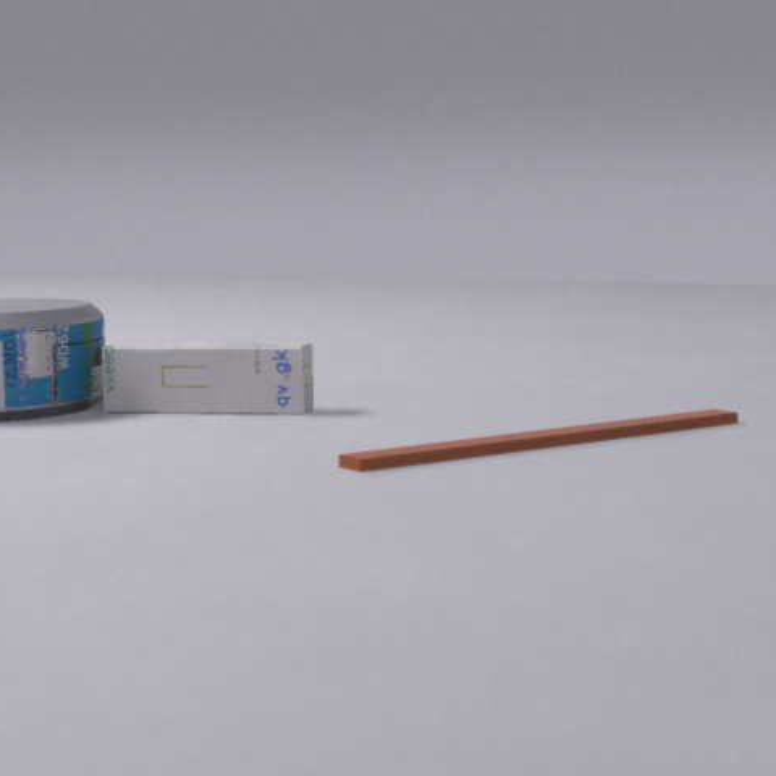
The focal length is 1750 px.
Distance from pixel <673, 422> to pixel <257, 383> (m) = 0.137 m
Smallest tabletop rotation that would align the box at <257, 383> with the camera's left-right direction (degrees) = 11 deg
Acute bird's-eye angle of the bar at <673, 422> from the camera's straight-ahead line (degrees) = 56 deg
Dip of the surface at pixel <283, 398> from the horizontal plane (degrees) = 90 deg
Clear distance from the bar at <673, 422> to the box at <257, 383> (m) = 0.094 m
